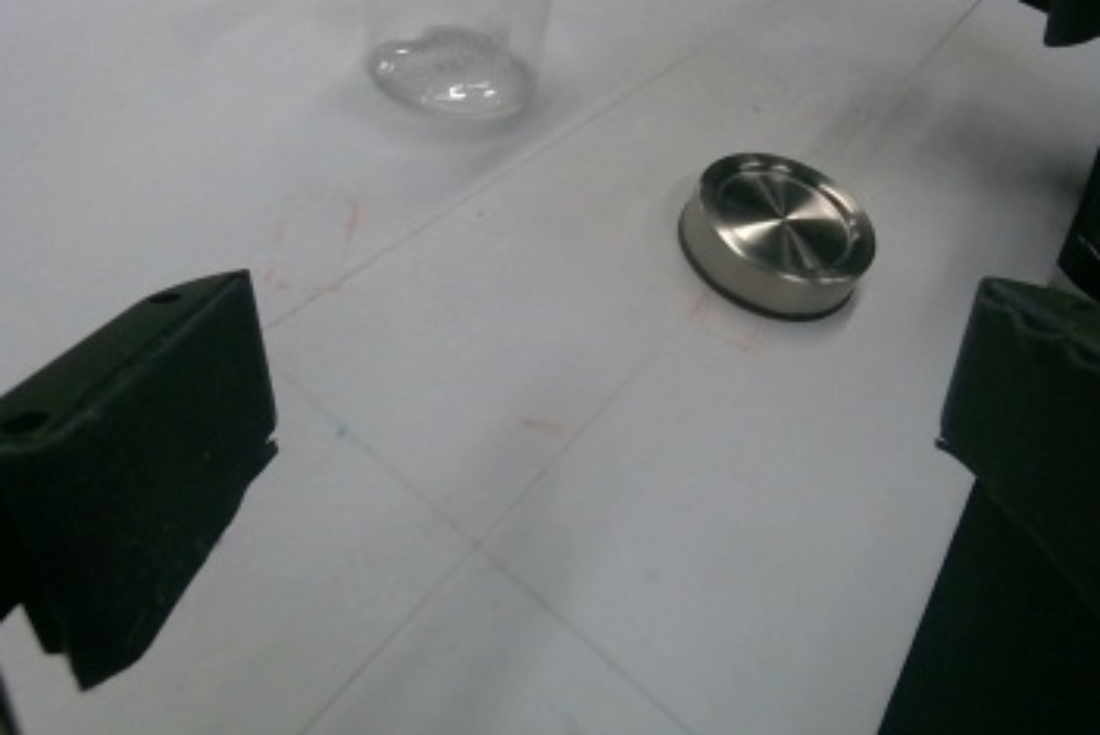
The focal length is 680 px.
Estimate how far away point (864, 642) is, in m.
0.183
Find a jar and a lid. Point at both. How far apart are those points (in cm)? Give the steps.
Jar: at (454, 57), depth ≈ 27.4 cm
Lid: at (776, 233), depth ≈ 25.0 cm
Gap in the image plane ≈ 14.4 cm
Depth gap = 27.4 − 25.0 = 2.4 cm
Distance = √(gap in the image plane² + depth gap²) = √(14.4² + 2.4²) = 14.6 cm
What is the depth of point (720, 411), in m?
0.220
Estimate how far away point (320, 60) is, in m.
0.289
